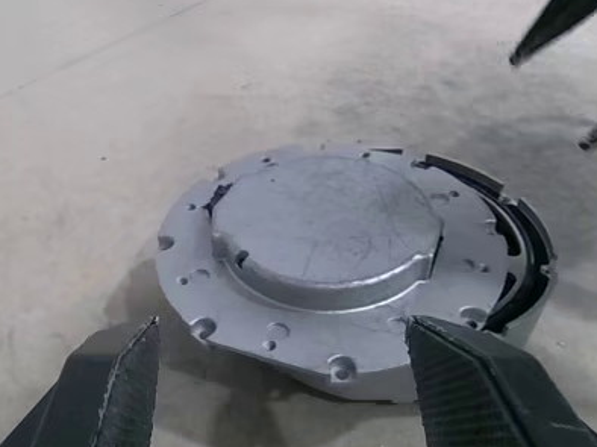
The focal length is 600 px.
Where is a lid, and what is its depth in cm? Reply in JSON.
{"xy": [329, 261], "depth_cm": 15.6}
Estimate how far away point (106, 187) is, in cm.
26.7
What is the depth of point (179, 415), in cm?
17.4
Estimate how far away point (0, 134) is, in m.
0.307
